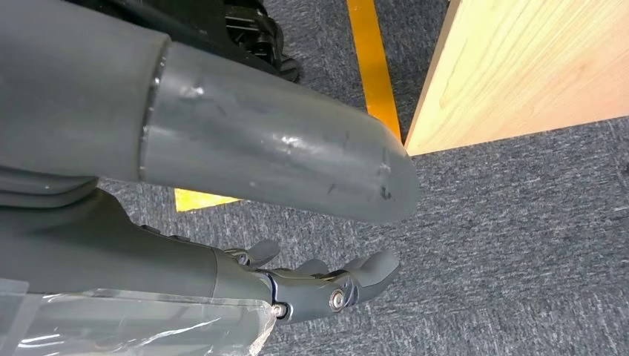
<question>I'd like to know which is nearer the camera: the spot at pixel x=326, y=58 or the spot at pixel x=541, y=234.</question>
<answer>The spot at pixel x=541, y=234.</answer>
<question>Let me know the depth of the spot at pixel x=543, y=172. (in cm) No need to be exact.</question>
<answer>Approximately 66 cm.</answer>
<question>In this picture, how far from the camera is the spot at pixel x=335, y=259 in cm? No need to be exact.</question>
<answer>Approximately 70 cm.</answer>
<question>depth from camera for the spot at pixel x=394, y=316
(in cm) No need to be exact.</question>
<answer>Approximately 66 cm.</answer>
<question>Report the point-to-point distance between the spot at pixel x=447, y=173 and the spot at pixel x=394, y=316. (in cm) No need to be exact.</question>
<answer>Approximately 31 cm.</answer>
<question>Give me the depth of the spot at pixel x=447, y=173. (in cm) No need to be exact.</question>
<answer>Approximately 69 cm.</answer>
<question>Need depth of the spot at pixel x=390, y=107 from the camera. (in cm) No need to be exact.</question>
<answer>Approximately 74 cm.</answer>
